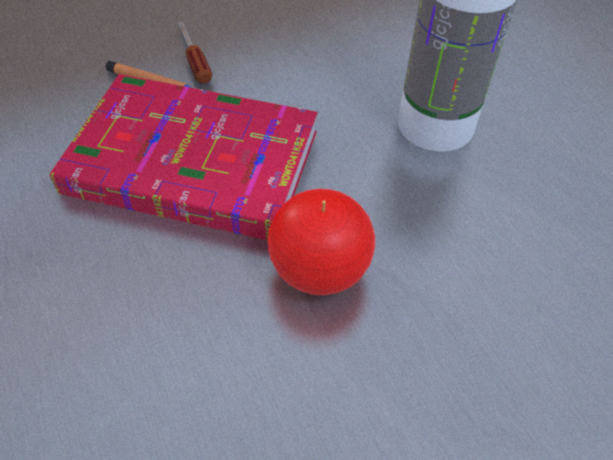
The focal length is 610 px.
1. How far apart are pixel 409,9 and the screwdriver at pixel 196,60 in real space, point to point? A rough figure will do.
About 268 mm.
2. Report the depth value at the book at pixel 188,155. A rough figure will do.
About 544 mm.
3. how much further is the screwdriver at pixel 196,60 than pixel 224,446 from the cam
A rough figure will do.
About 222 mm.
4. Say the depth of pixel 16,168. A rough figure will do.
About 565 mm.
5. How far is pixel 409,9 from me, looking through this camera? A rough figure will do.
About 729 mm.
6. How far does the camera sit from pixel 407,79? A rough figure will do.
About 561 mm.
